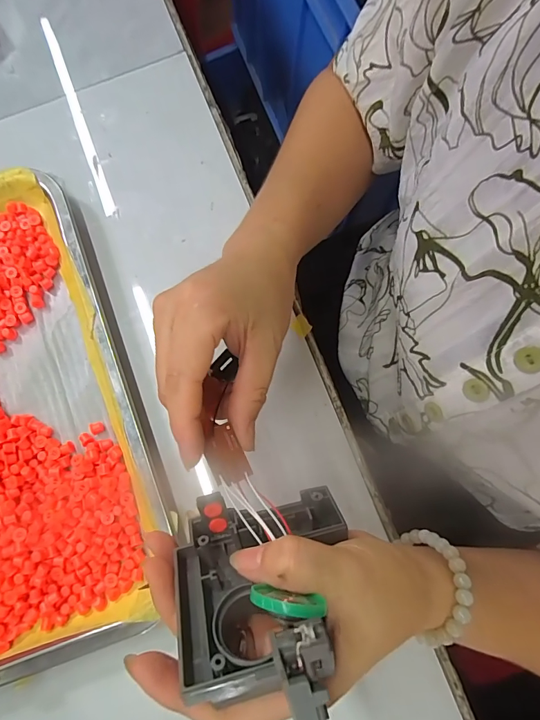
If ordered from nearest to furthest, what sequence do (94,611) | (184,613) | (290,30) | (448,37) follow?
(184,613), (448,37), (94,611), (290,30)

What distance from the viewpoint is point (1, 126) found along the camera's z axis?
0.331m

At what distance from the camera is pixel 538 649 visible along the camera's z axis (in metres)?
0.212

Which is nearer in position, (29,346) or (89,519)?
(89,519)

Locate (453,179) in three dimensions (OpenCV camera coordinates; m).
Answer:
(0.088, -0.087, 0.206)

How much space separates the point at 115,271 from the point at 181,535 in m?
0.205

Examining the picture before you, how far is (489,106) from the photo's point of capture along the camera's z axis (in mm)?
185

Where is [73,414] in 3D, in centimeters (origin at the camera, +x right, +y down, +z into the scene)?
(-14.8, 4.3, 27.1)

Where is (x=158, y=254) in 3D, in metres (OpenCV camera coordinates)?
(-0.092, -0.082, 0.308)

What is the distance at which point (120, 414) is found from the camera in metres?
0.253

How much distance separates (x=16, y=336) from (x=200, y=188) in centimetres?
18.9

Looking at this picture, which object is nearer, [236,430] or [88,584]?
[236,430]

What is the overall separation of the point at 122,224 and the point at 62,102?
132 millimetres

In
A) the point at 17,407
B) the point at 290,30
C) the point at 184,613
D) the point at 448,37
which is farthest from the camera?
the point at 290,30

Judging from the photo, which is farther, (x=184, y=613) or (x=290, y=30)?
(x=290, y=30)

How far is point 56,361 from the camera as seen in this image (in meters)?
0.278

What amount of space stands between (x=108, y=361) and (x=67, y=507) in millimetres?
106

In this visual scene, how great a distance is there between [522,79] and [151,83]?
296 millimetres

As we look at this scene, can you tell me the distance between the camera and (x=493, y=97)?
0.601 ft

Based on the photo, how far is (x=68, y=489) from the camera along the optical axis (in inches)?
9.77

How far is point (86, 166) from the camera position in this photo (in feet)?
1.053

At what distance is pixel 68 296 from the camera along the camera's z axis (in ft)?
0.937

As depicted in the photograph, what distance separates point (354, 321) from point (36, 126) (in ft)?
1.078
